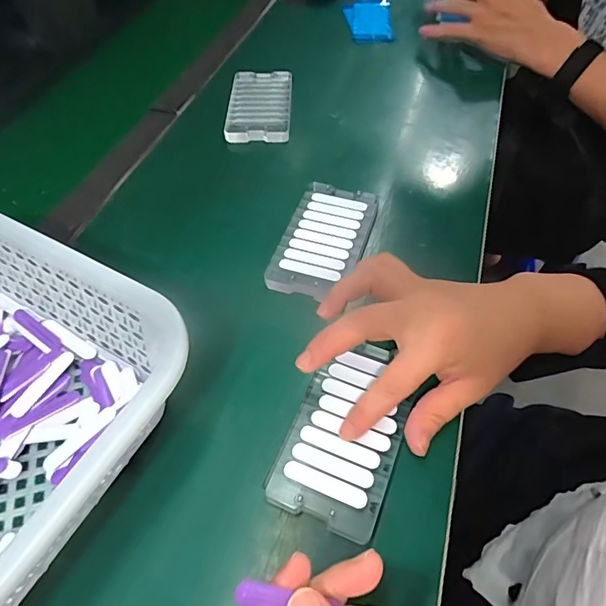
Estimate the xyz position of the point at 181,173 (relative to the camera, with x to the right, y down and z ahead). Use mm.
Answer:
(-121, -130, 456)

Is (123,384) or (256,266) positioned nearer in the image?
(123,384)

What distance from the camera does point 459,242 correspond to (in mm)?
391

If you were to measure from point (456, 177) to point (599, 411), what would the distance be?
28.3 centimetres

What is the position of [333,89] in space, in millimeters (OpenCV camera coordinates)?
(35, -245, 517)

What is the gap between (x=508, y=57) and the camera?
1.694 feet

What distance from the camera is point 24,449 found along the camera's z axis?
293 mm

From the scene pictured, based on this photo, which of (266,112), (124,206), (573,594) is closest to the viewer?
(573,594)

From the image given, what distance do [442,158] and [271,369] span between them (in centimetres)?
28.9

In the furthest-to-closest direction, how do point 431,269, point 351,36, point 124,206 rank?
1. point 351,36
2. point 124,206
3. point 431,269

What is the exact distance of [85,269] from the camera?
11.22 inches

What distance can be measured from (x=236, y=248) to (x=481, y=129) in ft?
0.957

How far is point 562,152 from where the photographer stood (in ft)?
1.895

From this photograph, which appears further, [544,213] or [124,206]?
[544,213]

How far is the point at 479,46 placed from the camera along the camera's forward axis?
0.538 meters

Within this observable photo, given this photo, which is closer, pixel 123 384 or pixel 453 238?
pixel 123 384

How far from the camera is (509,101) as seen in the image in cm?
53.8

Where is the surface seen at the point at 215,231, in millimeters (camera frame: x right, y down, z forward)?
(-79, -65, 414)

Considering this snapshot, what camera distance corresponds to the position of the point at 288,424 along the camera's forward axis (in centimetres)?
29.4

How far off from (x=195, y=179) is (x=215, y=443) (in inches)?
10.56

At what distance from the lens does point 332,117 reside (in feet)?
1.624

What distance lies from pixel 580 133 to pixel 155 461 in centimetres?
58.9

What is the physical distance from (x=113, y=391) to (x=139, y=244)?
0.142 meters
